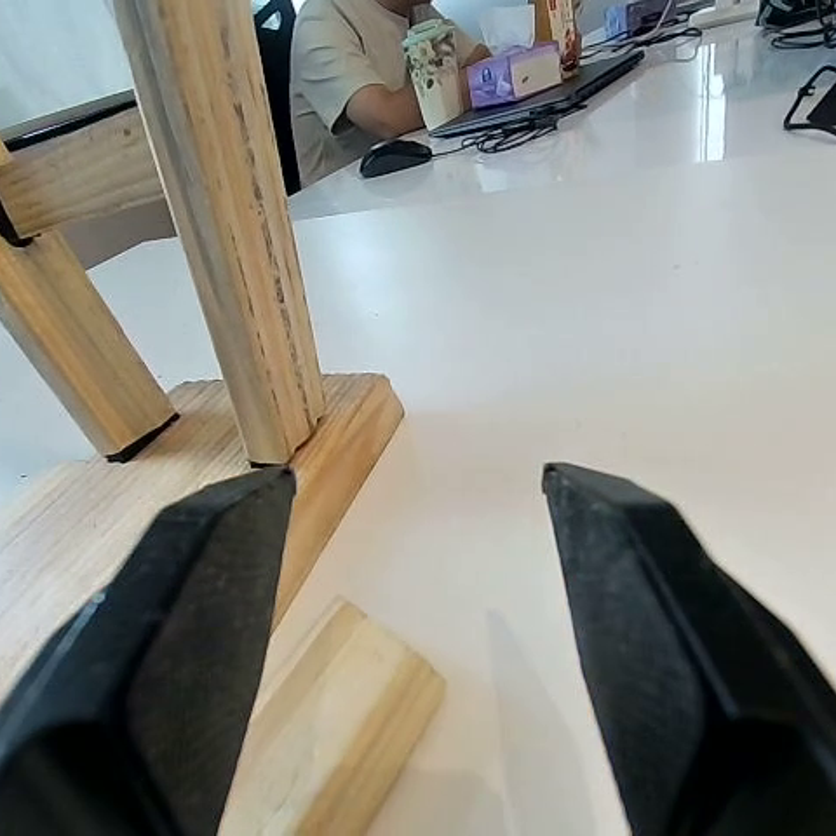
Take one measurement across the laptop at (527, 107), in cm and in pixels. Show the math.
Real span ≈ 33.6 cm
Endpoints: (454, 137), (640, 62)
Span in pixels = √((640 - 454)² + (137 - 62)²) = 201 px
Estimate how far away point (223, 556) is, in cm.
7.2
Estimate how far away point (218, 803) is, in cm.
7.1
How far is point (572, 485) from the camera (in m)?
0.089
